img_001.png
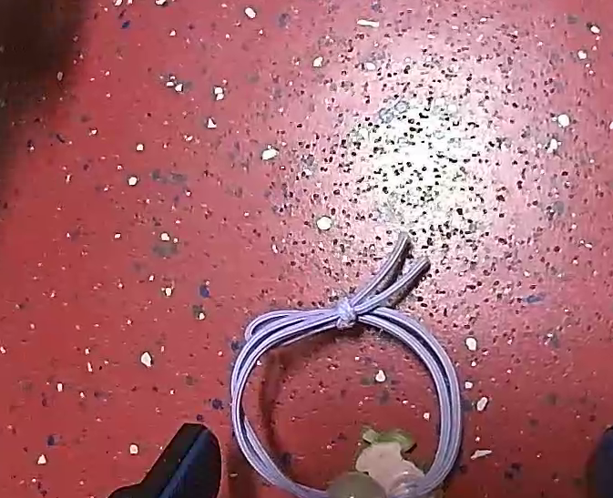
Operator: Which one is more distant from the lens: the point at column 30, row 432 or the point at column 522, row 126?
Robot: point at column 30, row 432
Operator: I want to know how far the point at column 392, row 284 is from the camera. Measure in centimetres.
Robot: 13.4
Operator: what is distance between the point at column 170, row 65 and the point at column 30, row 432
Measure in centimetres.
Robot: 12.0
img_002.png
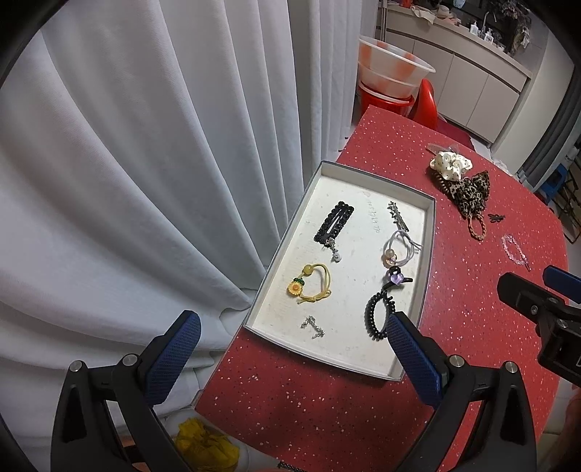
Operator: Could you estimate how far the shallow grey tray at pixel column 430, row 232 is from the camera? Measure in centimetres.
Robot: 30.8
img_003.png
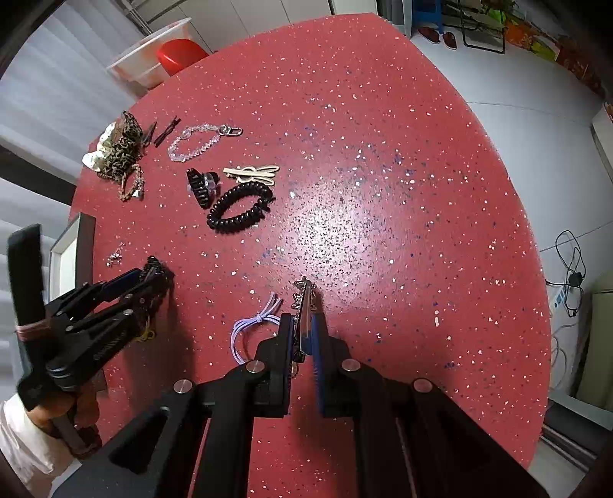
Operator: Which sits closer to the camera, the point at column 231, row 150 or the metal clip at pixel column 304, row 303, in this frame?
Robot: metal clip at pixel column 304, row 303
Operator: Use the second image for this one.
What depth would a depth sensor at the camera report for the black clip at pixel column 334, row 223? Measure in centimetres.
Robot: 34.0
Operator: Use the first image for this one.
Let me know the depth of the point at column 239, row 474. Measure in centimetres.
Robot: 13.7
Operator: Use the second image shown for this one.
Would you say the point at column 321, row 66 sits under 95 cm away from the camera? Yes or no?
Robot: yes
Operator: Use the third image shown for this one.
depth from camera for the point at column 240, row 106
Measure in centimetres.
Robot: 24.5
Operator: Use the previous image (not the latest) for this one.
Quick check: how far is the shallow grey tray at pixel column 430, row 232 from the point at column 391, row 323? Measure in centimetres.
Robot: 27.1
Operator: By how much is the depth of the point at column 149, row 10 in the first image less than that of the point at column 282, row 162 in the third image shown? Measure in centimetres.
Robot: 4.3
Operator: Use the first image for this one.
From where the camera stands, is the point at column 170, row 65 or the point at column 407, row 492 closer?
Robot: point at column 407, row 492
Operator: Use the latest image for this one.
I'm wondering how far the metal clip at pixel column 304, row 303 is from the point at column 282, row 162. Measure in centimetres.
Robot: 14.1
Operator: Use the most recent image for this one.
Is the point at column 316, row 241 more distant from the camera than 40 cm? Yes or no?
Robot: no
